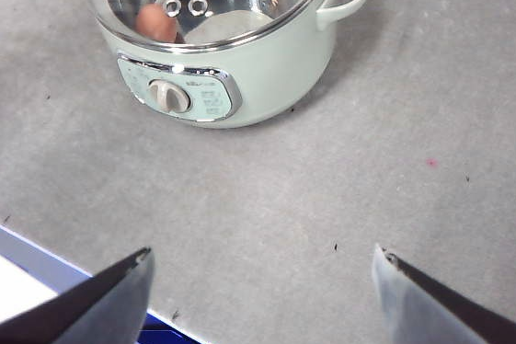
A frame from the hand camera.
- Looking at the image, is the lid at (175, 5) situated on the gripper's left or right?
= left
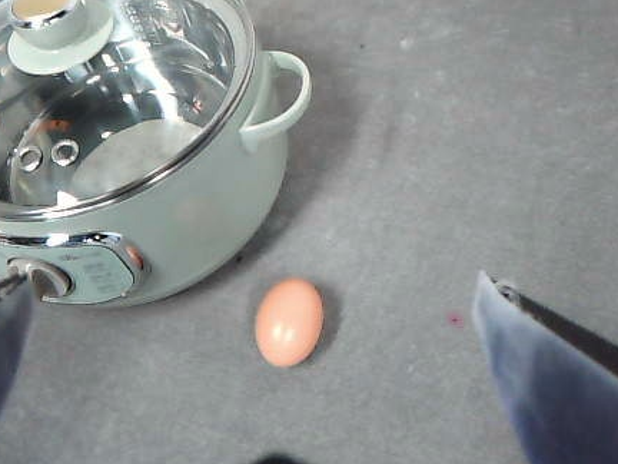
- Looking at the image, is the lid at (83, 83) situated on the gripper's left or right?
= left
